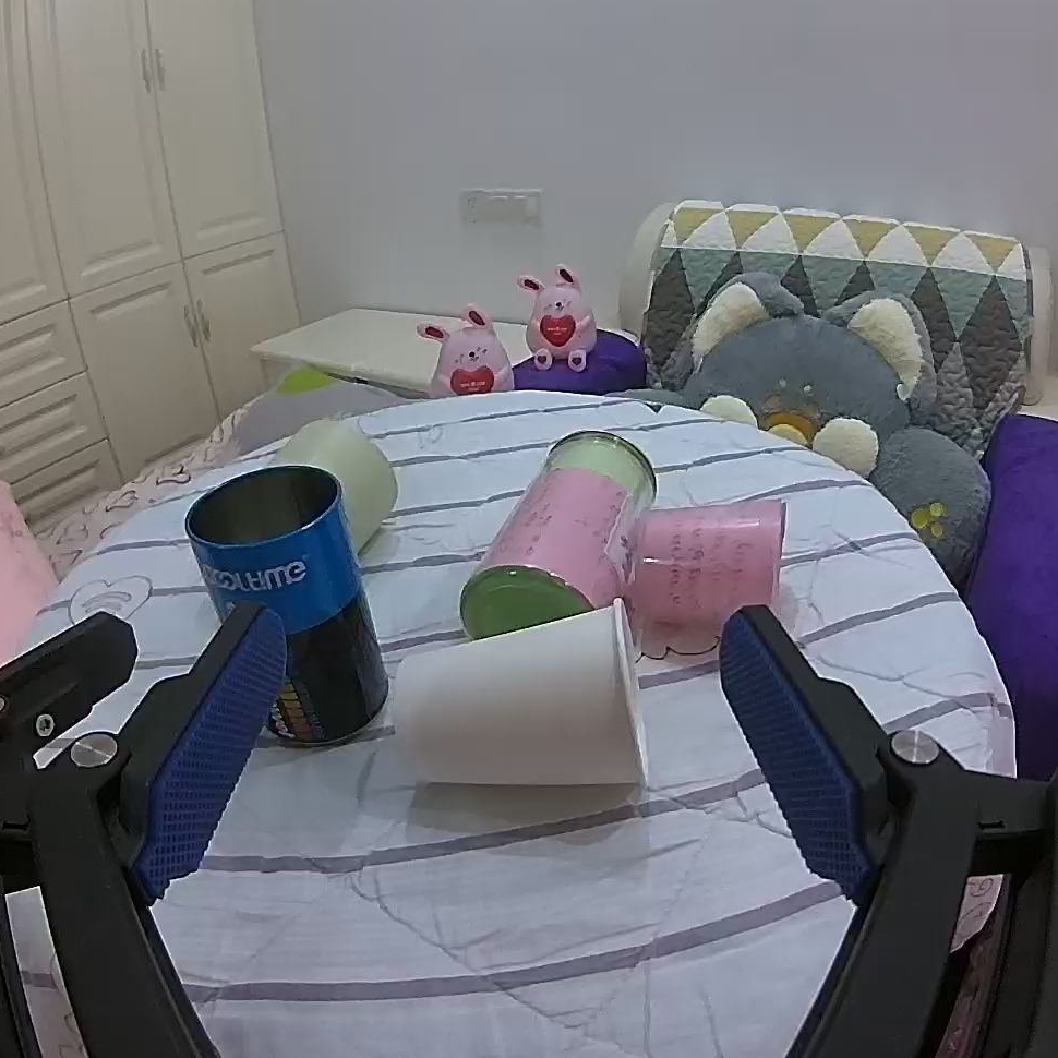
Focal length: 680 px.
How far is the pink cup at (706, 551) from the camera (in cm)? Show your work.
Real size ≈ 5.5 cm
Edge pixels: (706, 506), (706, 622)
Apparent size = 622 − 506 = 116 px
Distance from the camera = focal length × real size ÷ apparent size = 680 × 5.5 ÷ 116 = 32.2 cm
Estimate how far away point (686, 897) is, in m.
0.186
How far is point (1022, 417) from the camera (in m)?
0.749
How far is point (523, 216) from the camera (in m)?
1.531
